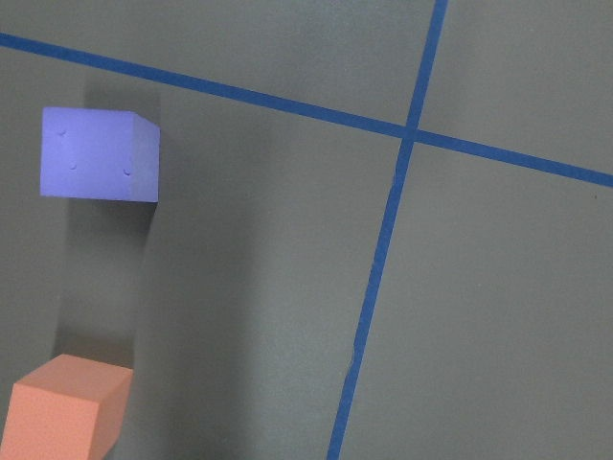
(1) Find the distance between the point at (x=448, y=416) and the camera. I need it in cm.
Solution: 37.3
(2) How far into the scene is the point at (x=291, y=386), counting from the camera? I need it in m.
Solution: 0.370
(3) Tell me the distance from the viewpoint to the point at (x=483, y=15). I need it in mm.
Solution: 358
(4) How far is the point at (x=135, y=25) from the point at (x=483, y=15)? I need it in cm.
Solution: 28.1
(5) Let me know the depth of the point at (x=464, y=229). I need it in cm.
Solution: 36.6
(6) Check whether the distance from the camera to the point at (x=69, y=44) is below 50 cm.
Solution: Yes
